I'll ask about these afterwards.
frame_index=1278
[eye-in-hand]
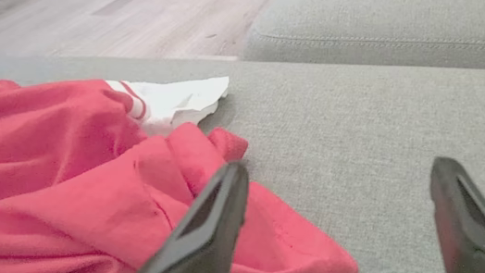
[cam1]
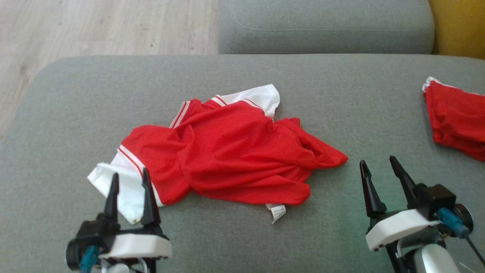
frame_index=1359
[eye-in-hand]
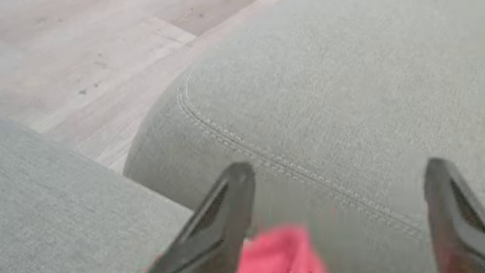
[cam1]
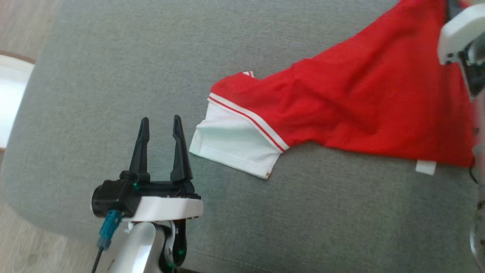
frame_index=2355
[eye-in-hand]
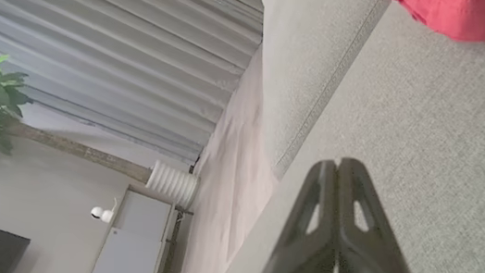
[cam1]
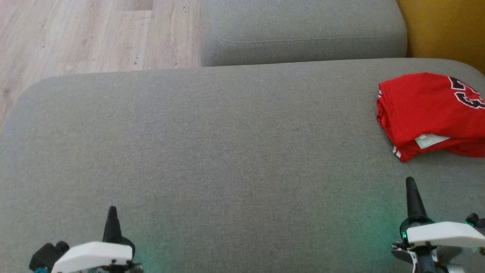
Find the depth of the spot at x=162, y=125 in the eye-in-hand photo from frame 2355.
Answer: 430.4 cm from the camera.
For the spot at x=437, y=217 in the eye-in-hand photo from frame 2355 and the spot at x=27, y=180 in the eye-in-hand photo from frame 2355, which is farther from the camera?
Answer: My answer is the spot at x=27, y=180 in the eye-in-hand photo from frame 2355.
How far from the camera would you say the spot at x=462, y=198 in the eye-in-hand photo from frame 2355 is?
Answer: Close to 18.7 cm.
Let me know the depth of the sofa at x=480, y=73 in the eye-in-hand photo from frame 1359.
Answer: Around 48.2 cm.
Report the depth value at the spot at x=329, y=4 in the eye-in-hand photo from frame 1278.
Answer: Roughly 61.4 cm from the viewpoint.
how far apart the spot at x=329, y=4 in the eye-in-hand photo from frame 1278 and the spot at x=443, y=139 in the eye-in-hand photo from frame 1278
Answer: approx 38.0 cm
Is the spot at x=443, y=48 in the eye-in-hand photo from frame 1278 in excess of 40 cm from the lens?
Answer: yes
